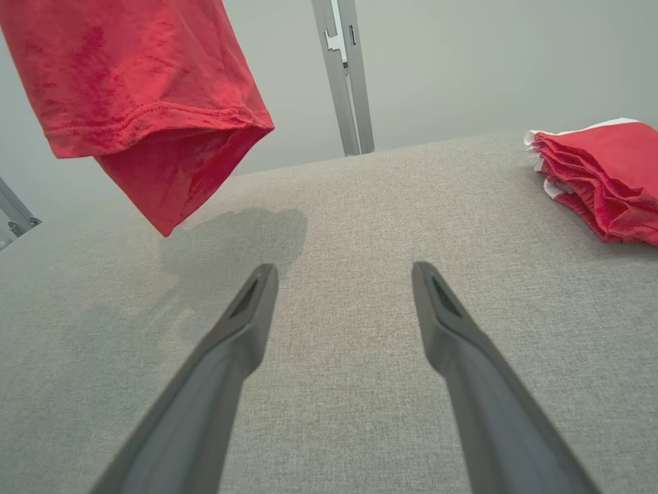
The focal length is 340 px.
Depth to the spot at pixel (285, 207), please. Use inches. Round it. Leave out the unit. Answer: 16
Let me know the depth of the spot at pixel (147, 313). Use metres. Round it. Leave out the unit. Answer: 0.32
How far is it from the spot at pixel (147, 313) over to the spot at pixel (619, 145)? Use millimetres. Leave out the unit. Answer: 464
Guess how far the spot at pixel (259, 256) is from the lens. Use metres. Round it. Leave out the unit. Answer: 0.35
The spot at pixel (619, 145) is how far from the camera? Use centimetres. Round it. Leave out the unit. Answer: 29
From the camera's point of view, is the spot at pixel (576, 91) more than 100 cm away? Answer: no
